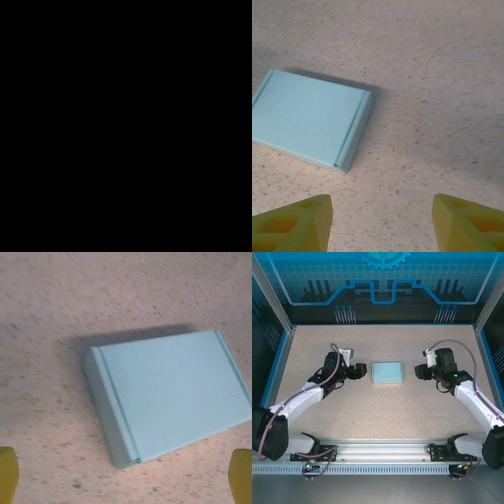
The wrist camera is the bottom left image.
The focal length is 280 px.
the paper box at pixel <169, 393> fingertip range	16.4 centimetres
